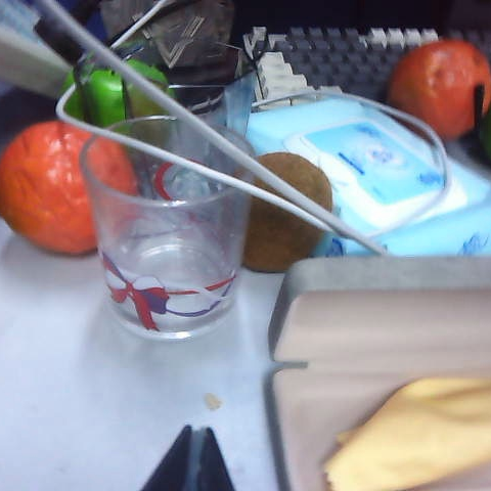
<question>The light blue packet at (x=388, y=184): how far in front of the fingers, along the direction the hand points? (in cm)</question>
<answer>approximately 21.4 cm</answer>
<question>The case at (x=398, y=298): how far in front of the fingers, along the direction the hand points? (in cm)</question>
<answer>approximately 8.3 cm</answer>
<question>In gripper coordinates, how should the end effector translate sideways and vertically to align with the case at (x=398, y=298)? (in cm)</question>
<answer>right: 6.8 cm, down: 2.5 cm</answer>
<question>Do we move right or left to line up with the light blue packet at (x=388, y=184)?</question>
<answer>right</answer>
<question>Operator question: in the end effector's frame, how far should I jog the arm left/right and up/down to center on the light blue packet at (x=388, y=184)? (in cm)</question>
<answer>right: 9.9 cm, down: 2.9 cm</answer>
